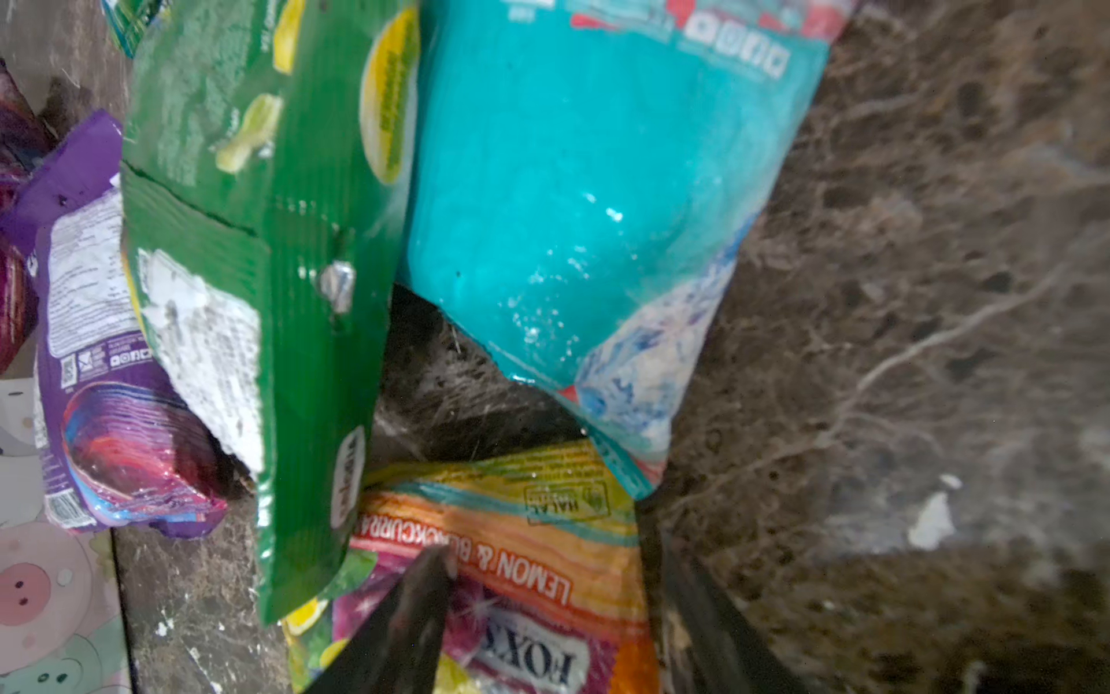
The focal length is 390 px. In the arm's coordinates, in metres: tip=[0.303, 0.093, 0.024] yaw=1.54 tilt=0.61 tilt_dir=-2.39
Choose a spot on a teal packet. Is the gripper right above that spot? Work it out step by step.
Teal packet: pixel (577, 198)
Where the gripper would land: (550, 565)
Offset right in the image ≈ 0.014 m
Offset up in the image ≈ 0.075 m
Image right, in the arm's axes = (cos(yaw), sin(yaw)) = (cos(1.54), sin(1.54)) = (0.031, 1.000)
Image up, in the arm's axes = (-sin(yaw), cos(yaw)) = (-1.000, 0.031)
Move = offset right × image right + offset up × image up = 0.014 × (0.031, 1.000) + 0.075 × (-1.000, 0.031) = (-0.075, 0.016) m
Goal = tip + move = (0.303, 0.093) + (-0.075, 0.016) = (0.228, 0.109) m
Length of the move = √((-0.075)² + 0.016²) = 0.077 m
Lined up (within 0.02 m)? 0.077 ≥ 0.02, so no
